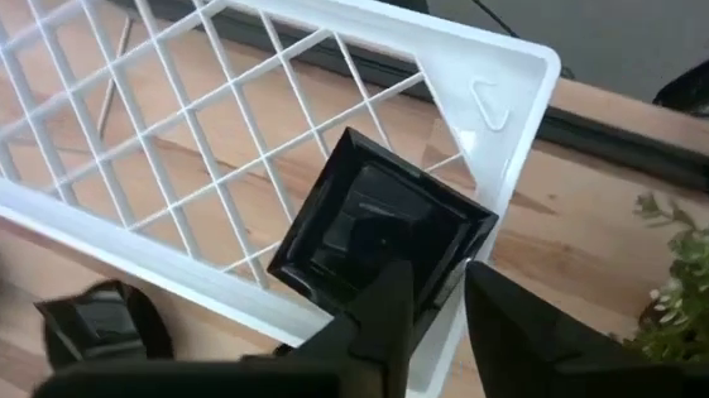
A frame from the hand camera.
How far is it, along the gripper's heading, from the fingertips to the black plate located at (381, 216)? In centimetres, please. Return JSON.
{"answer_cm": 4.8}
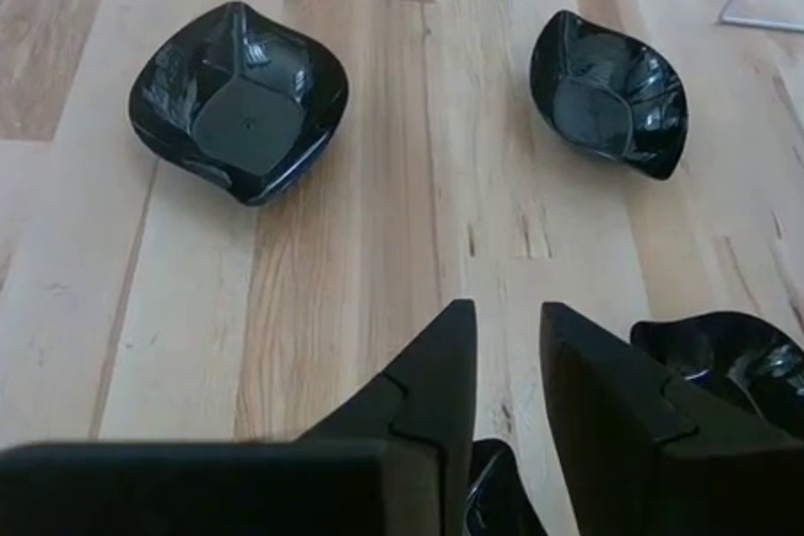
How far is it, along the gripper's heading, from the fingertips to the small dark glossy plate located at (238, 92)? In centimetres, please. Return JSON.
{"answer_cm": 16.9}
